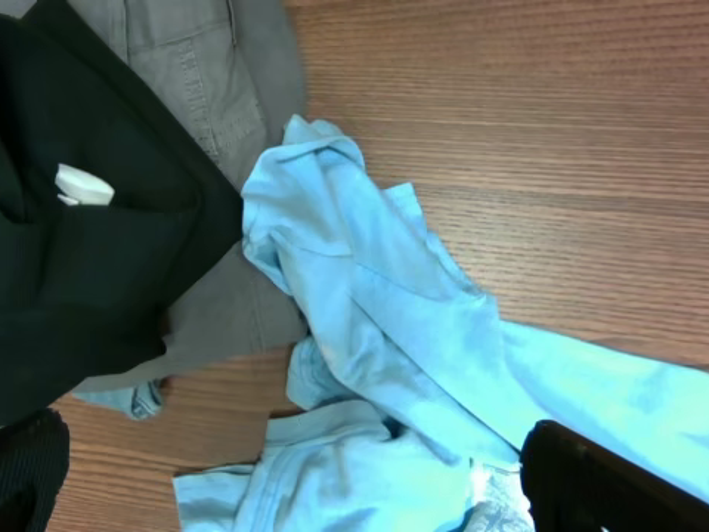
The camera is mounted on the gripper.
Operator: right or left: to end up in the horizontal centre of the frame, which way does the fabric at 466,374 move?
Robot: left
Operator: Tell me if the fabric at 466,374 is up or down from the black garment at 16,287 in this photo.
Robot: down
Operator: To reach the fabric at 466,374, which way would the black garment at 16,287 need to slide across the image, right or left?
Robot: right
Operator: Looking at this image, if the gripper moves 100 mm forward, will the fingertips travel beyond the black garment at 16,287? Answer yes or no.
Robot: no
